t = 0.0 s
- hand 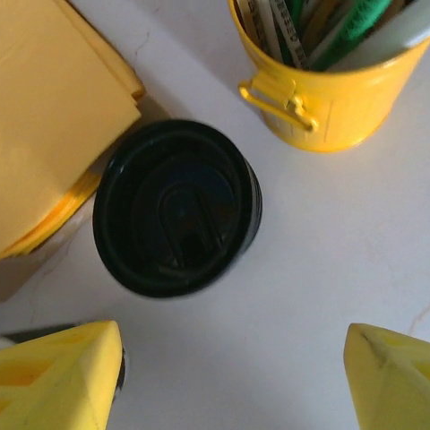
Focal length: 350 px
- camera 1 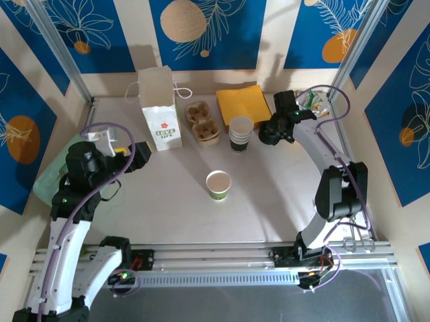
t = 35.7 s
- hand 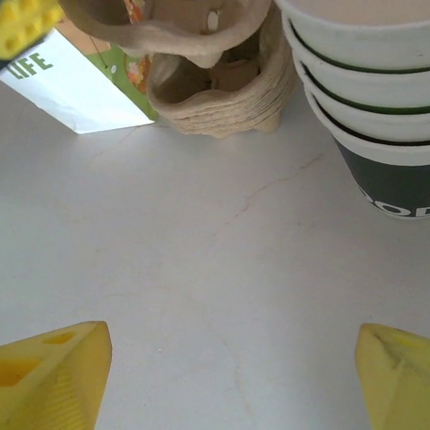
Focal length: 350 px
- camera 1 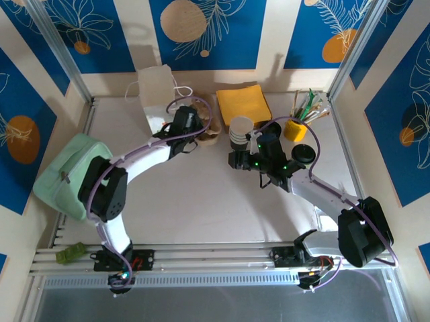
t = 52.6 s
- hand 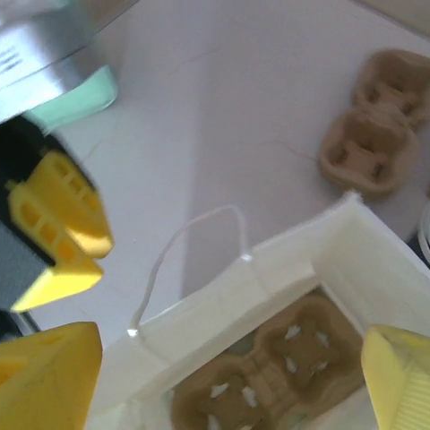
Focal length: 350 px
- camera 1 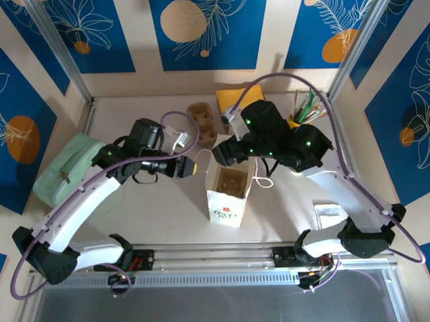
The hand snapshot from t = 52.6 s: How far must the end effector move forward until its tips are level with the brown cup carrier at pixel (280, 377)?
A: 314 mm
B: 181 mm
B
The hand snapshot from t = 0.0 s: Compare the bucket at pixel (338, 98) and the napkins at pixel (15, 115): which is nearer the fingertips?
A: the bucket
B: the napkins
A
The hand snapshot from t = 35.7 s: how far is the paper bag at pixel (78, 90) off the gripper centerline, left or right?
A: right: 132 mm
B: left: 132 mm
B
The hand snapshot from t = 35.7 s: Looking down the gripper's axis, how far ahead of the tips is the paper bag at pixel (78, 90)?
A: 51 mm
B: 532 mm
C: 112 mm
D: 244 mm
D
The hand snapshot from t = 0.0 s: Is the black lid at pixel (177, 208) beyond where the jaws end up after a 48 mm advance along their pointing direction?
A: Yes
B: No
A
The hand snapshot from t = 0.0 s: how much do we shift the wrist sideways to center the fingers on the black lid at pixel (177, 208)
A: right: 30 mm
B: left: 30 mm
B
